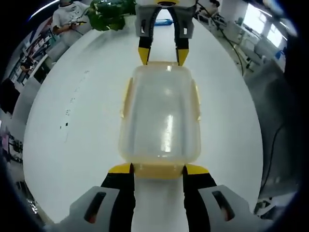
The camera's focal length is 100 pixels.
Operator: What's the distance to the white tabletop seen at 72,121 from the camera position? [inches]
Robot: About 8.5 in from the camera.
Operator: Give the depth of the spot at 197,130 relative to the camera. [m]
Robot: That's 0.200 m.
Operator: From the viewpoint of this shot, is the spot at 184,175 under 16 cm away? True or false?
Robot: true
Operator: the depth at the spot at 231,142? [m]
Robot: 0.187 m or so.
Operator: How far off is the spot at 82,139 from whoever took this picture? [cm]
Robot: Around 19.5 cm.
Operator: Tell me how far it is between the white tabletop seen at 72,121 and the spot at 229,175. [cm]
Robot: approx 42.2 cm
